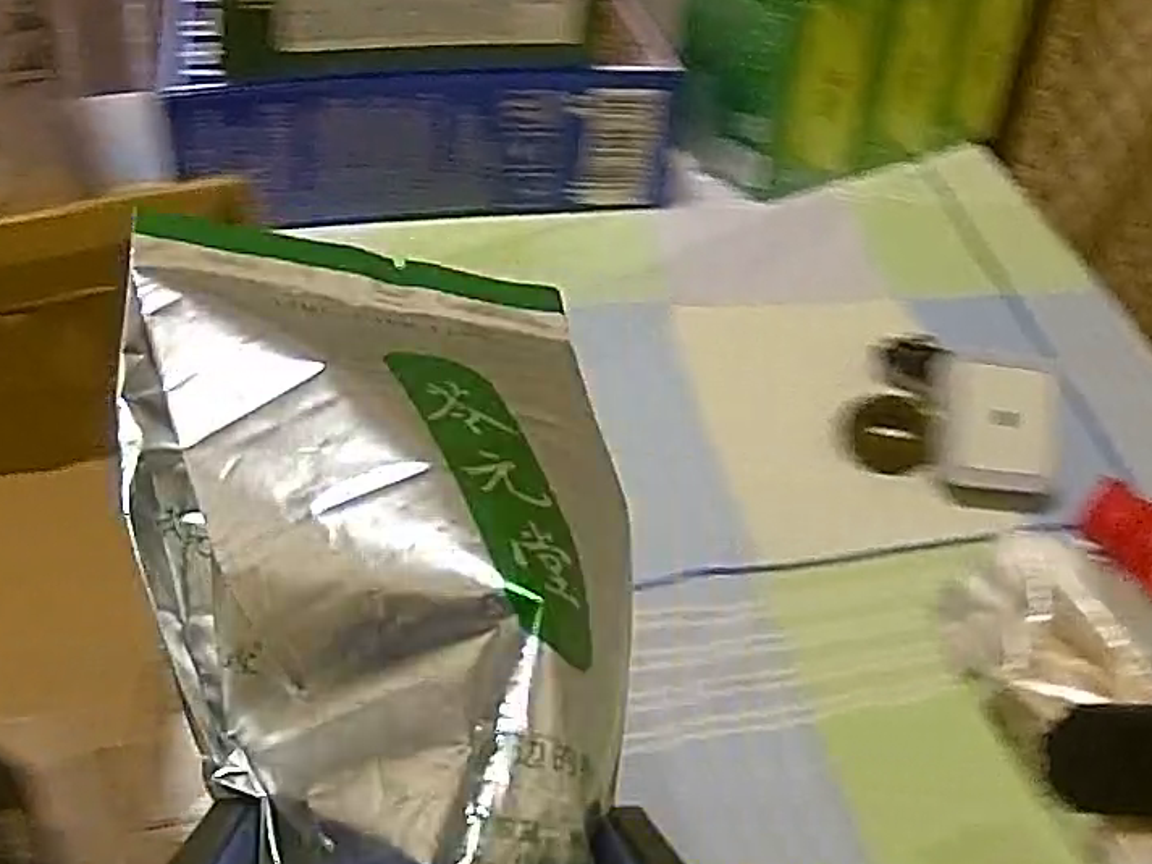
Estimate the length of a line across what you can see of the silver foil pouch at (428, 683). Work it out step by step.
Physical span ≈ 5.3 cm
Opposite edges: (181, 696), (623, 673)
Span in pixels = √((623 - 181)² + (696 - 673)²) = 443 px
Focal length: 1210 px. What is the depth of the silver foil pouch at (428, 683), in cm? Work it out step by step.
Depth = focal length × physical span / span in pixels = 1210 × 5.3 / 443 = 14.5 cm
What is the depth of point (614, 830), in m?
0.133
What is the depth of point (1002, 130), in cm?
81.9
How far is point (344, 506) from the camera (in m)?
0.147
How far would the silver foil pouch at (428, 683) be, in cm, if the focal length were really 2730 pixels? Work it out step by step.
Depth = focal length × physical span / span in pixels = 2730 × 5.3 / 443 = 32.7 cm
